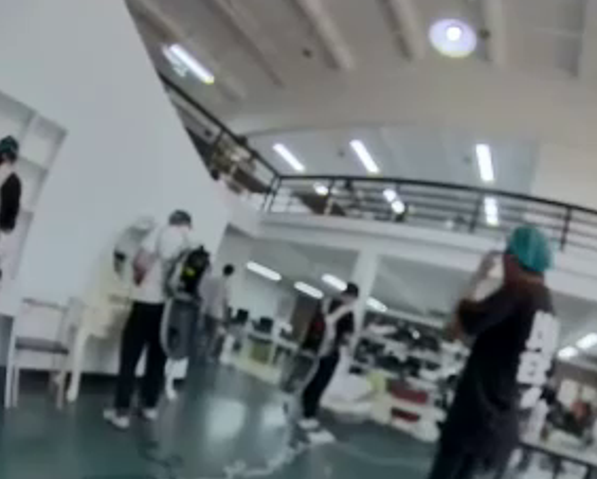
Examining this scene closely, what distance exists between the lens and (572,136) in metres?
3.711

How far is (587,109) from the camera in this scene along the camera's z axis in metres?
3.702

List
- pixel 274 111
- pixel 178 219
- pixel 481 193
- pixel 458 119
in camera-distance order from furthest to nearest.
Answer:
pixel 274 111 > pixel 458 119 > pixel 481 193 > pixel 178 219

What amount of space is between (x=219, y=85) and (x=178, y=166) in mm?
5634

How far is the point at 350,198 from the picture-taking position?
584.7 cm

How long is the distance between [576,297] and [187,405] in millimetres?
4329

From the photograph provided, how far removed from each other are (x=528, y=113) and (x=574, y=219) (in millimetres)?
1991

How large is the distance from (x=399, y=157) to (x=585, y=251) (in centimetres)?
527.5

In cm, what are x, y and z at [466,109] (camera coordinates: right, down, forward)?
(247.3, -226.2, 484.6)

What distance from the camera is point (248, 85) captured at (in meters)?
7.994

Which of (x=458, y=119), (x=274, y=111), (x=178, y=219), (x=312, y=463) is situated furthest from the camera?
(x=274, y=111)

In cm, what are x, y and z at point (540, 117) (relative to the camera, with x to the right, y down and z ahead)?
(335.4, -214.0, 408.8)

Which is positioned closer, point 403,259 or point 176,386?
point 176,386

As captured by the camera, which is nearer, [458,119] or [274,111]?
[458,119]

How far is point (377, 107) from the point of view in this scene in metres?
5.861

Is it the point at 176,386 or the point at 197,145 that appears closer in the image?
the point at 176,386

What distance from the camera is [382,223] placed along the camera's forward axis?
14.573 ft

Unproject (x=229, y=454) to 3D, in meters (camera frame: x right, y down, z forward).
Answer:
(-0.567, 1.381, 1.933)

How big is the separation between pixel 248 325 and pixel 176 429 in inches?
227.37

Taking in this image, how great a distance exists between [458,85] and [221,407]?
19.046 feet

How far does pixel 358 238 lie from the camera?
4653 millimetres

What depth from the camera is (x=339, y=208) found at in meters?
5.927

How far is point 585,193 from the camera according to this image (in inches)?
131.71
